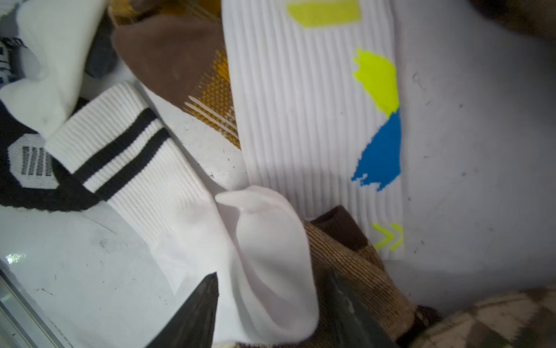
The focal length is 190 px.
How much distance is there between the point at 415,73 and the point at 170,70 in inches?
5.24

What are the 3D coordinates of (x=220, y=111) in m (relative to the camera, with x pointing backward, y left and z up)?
(-0.107, 0.027, 0.032)

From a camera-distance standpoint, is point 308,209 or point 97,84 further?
point 97,84

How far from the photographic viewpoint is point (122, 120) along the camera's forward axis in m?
0.142

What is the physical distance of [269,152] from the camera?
108 mm

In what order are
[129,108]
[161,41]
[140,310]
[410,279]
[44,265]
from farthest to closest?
[44,265], [140,310], [129,108], [410,279], [161,41]

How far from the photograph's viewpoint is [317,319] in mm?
82

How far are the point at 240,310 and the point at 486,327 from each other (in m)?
0.126

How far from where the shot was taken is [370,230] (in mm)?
109

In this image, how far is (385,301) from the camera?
0.085m

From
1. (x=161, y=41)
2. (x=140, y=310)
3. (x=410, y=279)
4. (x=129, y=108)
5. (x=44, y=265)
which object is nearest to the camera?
(x=161, y=41)

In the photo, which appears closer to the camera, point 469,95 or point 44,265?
point 469,95

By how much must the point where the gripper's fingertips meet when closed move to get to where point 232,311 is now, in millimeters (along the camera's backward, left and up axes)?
(-5, 20, -16)

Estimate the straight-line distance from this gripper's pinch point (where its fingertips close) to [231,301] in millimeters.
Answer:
25

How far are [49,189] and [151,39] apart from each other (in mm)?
155

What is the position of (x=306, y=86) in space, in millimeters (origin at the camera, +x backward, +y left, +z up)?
(-100, -19, 42)

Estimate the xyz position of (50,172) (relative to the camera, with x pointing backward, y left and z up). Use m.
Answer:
(-0.155, 0.176, 0.001)

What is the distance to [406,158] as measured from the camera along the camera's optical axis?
0.113m

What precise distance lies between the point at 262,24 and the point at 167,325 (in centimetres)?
12.5

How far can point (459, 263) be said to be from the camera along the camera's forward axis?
0.111 m

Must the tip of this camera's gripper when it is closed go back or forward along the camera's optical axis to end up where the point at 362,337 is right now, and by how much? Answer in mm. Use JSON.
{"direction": "back", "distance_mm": 35}

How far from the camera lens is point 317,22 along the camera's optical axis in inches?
3.86

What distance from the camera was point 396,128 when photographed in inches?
4.02

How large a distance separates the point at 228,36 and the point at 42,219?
231 millimetres

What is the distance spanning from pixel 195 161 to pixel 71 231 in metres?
0.138

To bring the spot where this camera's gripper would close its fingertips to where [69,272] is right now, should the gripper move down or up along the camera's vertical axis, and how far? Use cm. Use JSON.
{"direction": "down", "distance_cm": 3.4}

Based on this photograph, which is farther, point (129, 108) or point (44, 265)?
point (44, 265)
